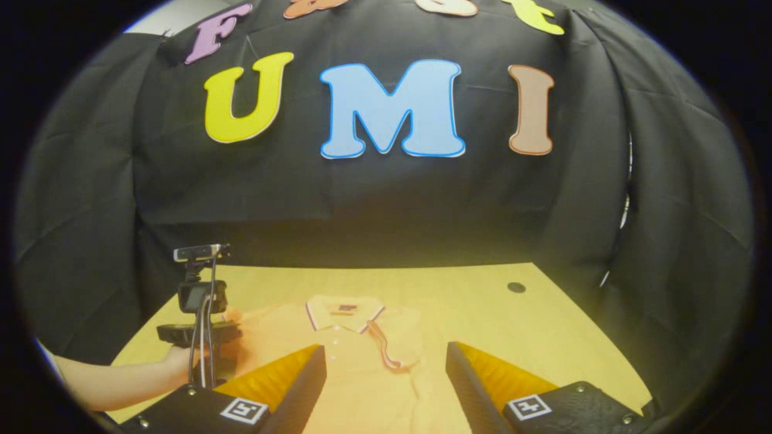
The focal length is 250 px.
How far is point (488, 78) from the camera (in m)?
0.437
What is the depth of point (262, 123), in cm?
51.0
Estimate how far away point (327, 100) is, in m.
0.499
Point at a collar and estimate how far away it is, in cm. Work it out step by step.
Position in the image: (347, 313)
Edges: (307, 313), (379, 315)
Apparent size = √((379 − 307)² + (315 − 313)²) = 72 px
Real size ≈ 16.1 cm
Depth = focal length × real size / apparent size = 250 × 16.1 / 72 = 55.9 cm
